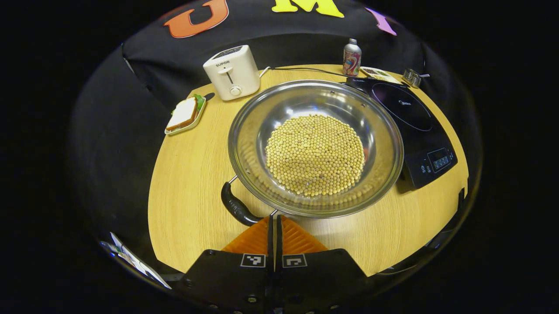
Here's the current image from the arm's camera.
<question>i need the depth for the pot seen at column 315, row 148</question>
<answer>About 0.237 metres</answer>
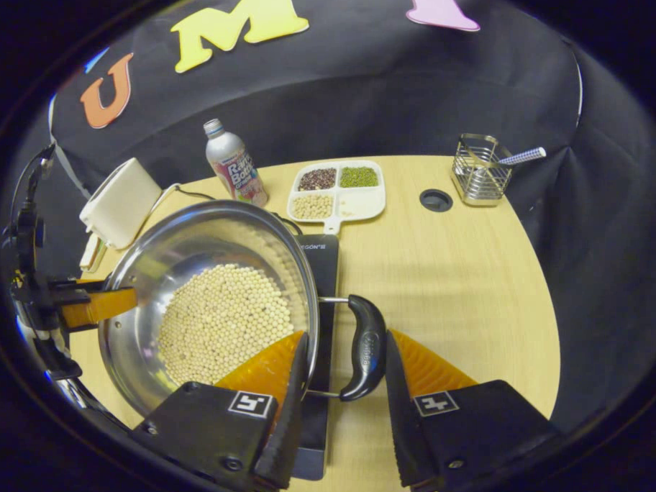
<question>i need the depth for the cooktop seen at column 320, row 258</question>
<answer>About 0.248 metres</answer>
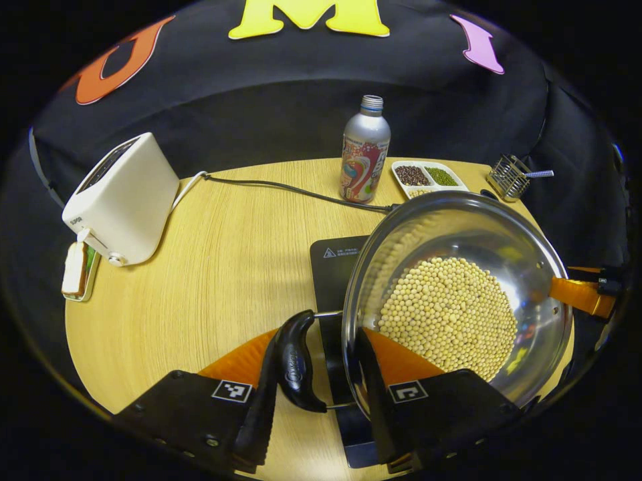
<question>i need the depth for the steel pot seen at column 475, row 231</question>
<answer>About 0.189 metres</answer>
